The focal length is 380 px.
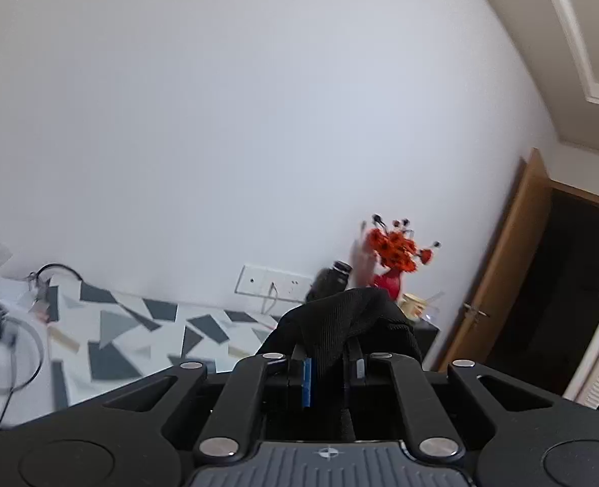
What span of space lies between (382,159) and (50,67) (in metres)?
1.129

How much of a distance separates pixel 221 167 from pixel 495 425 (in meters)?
1.047

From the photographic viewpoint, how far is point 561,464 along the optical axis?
1.76 inches

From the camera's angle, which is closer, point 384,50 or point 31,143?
point 31,143

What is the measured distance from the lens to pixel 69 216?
0.843m

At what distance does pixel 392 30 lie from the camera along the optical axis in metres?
1.178

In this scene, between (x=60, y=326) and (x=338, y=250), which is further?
(x=338, y=250)

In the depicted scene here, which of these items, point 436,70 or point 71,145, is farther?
point 436,70

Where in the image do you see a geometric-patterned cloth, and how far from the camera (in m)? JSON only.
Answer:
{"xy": [123, 338], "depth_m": 0.764}

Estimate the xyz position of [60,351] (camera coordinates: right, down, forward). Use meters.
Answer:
(-0.466, 0.203, 0.603)

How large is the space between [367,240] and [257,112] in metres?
0.672

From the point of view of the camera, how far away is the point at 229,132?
3.340 ft

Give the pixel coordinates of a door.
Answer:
[502,268]

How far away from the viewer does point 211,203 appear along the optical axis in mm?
1066

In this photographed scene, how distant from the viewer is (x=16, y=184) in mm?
732

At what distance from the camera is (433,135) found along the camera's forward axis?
1.453 meters

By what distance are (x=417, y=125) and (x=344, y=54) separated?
0.446 m

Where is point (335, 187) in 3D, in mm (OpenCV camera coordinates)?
(121, -191, 1282)

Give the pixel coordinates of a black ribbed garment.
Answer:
[343,323]

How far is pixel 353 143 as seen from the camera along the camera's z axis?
1259mm
